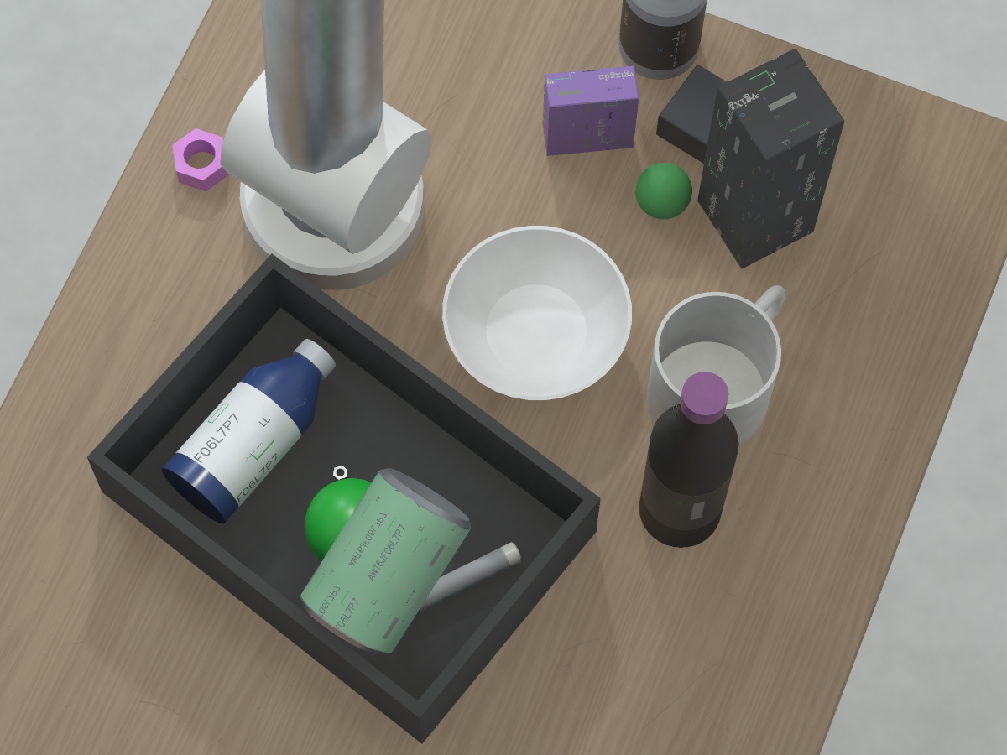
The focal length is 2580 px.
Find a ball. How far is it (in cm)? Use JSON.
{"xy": [664, 190], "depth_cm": 192.1}
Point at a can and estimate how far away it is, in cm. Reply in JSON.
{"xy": [385, 562], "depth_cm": 173.0}
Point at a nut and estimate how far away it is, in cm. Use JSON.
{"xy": [195, 146], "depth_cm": 196.6}
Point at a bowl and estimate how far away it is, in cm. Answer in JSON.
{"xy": [537, 313], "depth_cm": 192.4}
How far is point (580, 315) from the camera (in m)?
1.923
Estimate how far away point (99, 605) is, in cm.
184.3
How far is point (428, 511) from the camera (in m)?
1.727
